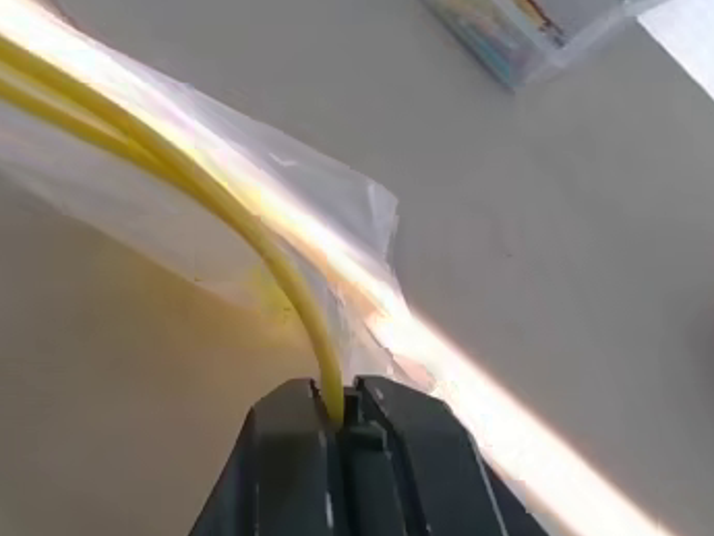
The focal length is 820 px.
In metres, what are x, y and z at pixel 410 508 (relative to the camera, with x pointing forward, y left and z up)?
(0.068, -0.004, -0.020)

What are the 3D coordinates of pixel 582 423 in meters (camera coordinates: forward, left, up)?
(0.235, -0.063, -0.044)

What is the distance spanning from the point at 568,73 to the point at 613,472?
22.9cm

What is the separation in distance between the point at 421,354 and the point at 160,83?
0.10 meters

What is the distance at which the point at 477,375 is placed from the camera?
0.722 ft

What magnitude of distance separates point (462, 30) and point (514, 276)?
0.14 m

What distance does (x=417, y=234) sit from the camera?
24.4 centimetres

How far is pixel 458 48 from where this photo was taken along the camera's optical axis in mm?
349

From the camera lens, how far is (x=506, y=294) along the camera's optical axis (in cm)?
25.3

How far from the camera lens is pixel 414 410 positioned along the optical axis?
8.1cm

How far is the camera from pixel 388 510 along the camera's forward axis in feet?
0.23

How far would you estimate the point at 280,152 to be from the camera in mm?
227

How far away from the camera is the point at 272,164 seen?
0.21 meters

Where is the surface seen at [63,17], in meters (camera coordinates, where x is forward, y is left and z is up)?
(0.211, 0.078, 0.066)

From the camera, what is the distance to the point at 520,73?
0.35 meters
